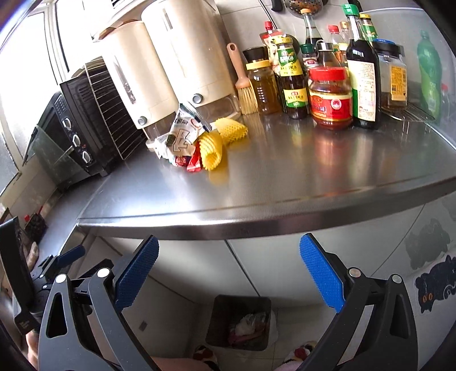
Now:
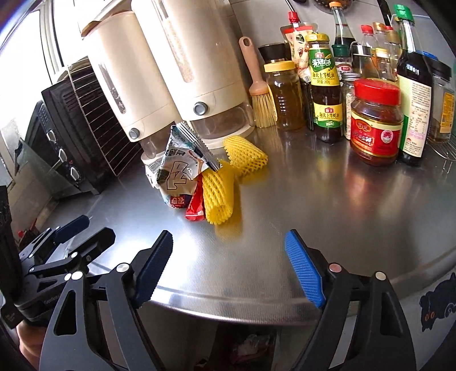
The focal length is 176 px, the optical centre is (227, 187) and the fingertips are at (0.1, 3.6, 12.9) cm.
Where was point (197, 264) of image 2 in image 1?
[196, 198]
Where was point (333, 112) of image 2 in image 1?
[298, 95]
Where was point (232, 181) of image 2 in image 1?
[221, 144]
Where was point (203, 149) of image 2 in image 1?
[200, 118]
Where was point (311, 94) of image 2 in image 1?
[282, 83]
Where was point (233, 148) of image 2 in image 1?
[222, 124]
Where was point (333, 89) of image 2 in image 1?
[296, 77]
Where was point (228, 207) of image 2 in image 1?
[218, 155]
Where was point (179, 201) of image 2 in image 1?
[182, 160]
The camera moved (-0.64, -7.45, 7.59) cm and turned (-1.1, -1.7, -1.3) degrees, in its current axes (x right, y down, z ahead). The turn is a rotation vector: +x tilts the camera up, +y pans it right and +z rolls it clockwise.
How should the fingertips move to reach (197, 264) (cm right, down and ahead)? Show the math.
Match in image 1: (196, 198)
Lens distortion: too large to triangulate
Depth by eye: about 16.8 cm
Right of the camera: about -3.1 cm
Down from the camera: about 8.0 cm
Offset = (right, down, depth) - fingertips = (-3.1, 8.0, 16.8) - (0.1, 3.6, 12.9) = (-3.2, 4.4, 3.9) cm
Between the fingers? no
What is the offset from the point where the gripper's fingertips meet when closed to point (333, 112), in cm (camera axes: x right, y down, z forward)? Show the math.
Match in image 1: (298, 95)
Lens distortion: too large to triangulate
Depth by eye: about 21.9 cm
Right of the camera: about 16.6 cm
Down from the camera: about -11.6 cm
Offset = (right, down, depth) - fingertips = (16.6, -11.6, 21.9) - (0.1, 3.6, 12.9) = (16.5, -15.2, 9.0) cm
Between the fingers? no
